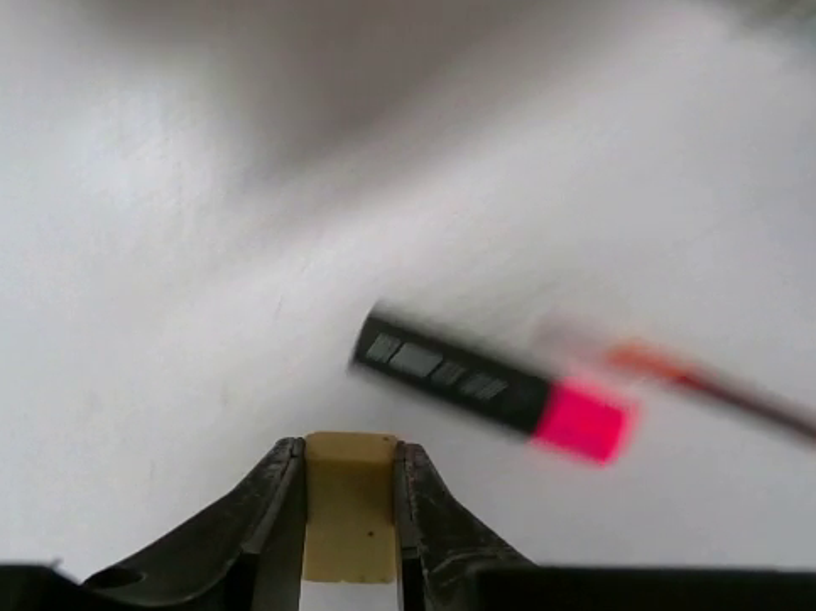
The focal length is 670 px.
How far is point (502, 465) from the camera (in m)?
0.252
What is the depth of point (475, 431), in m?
0.249
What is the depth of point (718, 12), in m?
0.219
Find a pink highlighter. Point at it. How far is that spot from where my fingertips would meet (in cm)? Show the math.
Where the fingertips would meet: pixel (352, 457), depth ≈ 14.9 cm
Pink highlighter: pixel (566, 417), depth ≈ 23.4 cm
Ahead = object depth - fingertip depth = 23.4 - 14.9 = 8.5 cm
Right of the fingertips ≈ 7.3 cm
Down from the fingertips ≈ -0.4 cm
Distance = √(ahead² + right² + down²) = √(8.5² + 7.3² + (-0.4)²) = 11.2 cm
